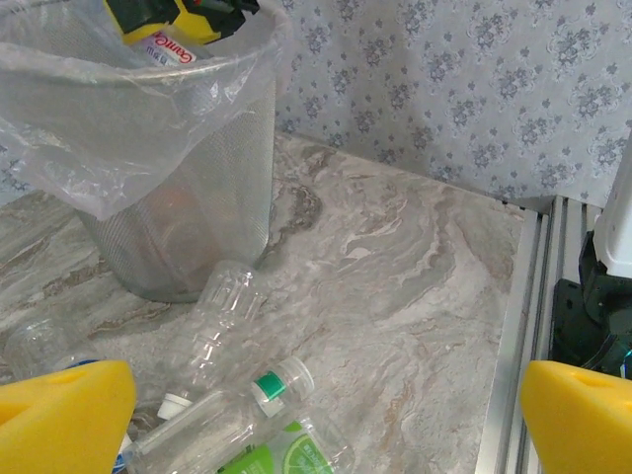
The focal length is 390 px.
In this photo, of the green-capped bottle @ [248, 409] and the point at [255, 57], the one closer to the camera is the point at [255, 57].
Along the camera's viewing axis, the bin @ [189, 207] is 37 cm out.
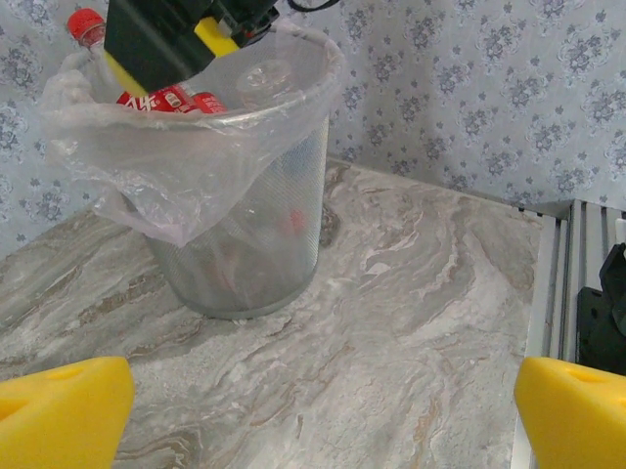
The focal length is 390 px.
In this photo, of the bin @ [256, 234] and the table @ [411, 293], the one closer to the camera is the bin.
Along the camera's viewing axis, the point at [490, 232] is 60 cm out.
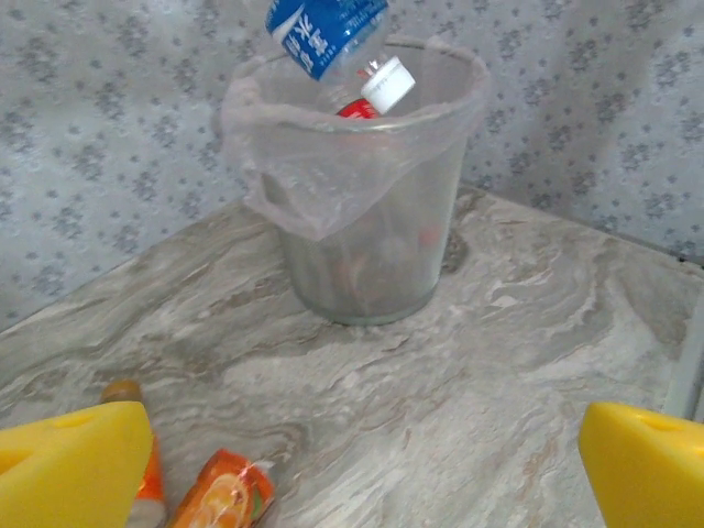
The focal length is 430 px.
In this photo, of the point at [611, 360] and the point at [658, 134], the one closer to the camera is the point at [611, 360].
Along the camera's viewing axis, the point at [498, 364] is 50 cm out.
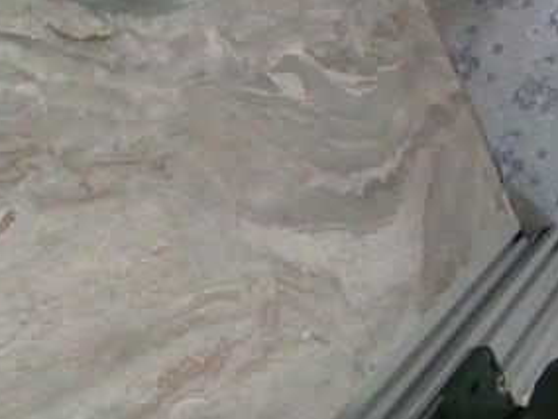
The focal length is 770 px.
In this photo, of the point at [201, 209] and the point at [307, 56], the one closer to the camera is the point at [201, 209].
Along the camera's viewing axis, the point at [164, 2] is 46 cm out.
